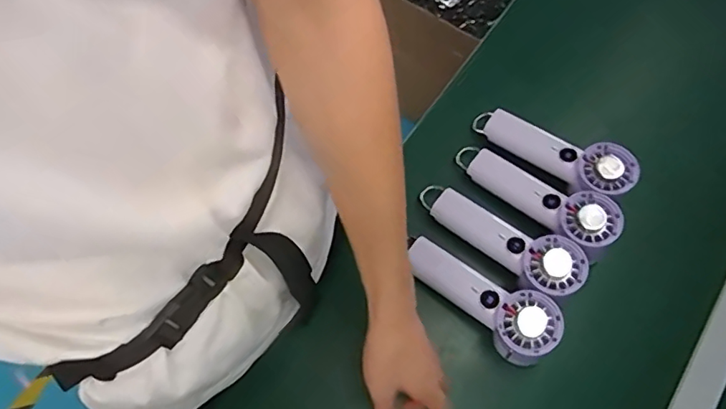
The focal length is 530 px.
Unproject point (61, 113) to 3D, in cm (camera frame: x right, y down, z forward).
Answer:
(-12.0, -3.6, 21.9)

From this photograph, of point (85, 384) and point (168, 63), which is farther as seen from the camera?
point (85, 384)

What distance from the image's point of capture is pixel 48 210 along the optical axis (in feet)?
0.742

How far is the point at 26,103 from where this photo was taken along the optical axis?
0.205 m

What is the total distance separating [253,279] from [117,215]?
5.64 inches

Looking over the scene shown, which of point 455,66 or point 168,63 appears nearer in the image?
point 168,63

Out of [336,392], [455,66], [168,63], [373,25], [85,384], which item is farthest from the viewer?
[455,66]

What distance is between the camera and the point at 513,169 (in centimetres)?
60.0

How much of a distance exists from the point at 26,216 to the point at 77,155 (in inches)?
1.23

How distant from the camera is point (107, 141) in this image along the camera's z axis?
0.245 meters

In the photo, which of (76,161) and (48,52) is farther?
(76,161)

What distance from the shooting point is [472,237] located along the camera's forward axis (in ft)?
1.895

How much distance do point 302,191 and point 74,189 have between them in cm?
20.4

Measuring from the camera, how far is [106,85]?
23.4 centimetres

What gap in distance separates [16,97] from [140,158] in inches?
2.70

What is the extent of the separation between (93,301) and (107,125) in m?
0.112

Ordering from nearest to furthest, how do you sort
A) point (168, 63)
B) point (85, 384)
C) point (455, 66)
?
point (168, 63) → point (85, 384) → point (455, 66)

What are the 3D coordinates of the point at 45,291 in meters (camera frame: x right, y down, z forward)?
(-0.164, 0.045, 0.286)

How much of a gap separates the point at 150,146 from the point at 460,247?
38.7 cm

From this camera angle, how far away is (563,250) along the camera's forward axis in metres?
0.524

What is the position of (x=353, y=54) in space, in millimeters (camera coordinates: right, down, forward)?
(-5, -89, 316)

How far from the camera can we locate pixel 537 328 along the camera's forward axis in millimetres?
504

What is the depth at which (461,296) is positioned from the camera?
21.53 inches
